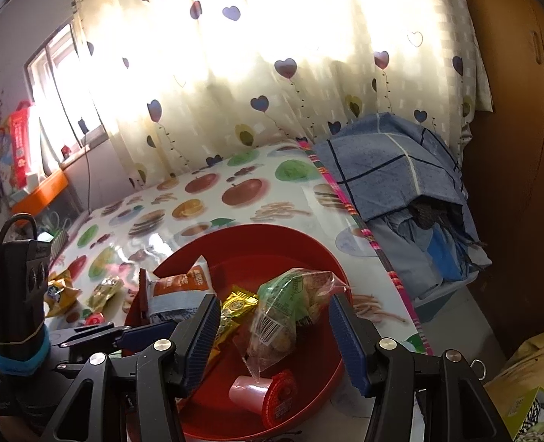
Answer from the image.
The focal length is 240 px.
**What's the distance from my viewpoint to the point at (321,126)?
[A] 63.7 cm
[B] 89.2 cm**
A

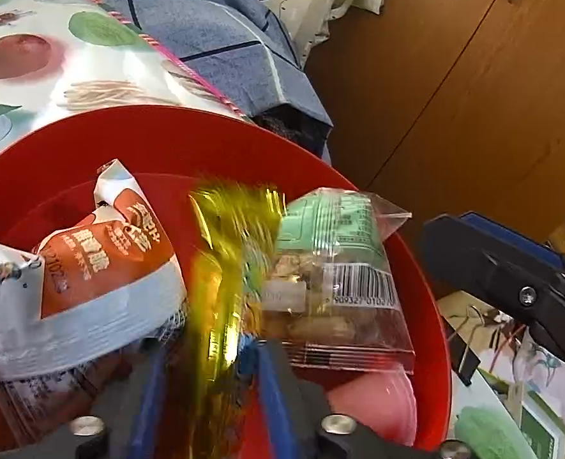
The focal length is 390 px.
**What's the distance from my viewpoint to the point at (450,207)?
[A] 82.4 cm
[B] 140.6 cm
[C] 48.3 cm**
A

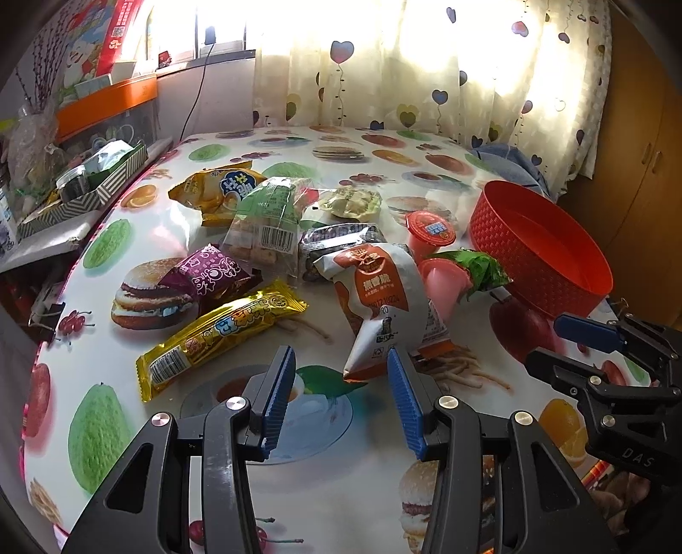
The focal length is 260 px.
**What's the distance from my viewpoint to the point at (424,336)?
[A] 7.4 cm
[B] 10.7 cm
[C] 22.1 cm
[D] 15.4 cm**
D

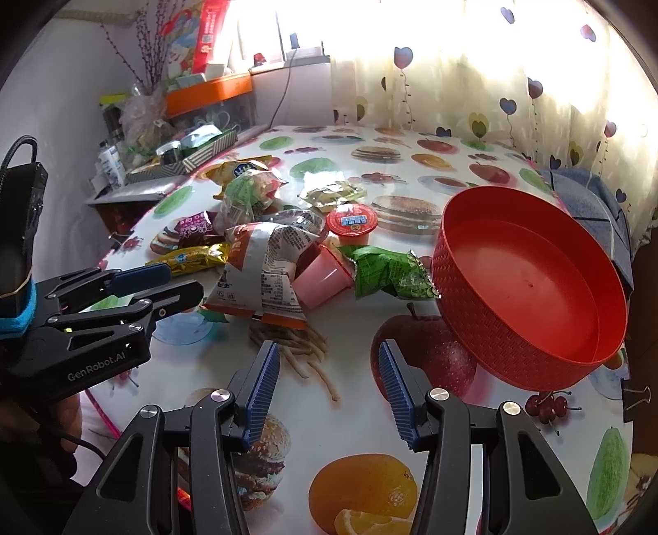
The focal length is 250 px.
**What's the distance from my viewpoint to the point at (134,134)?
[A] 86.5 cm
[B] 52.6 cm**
B

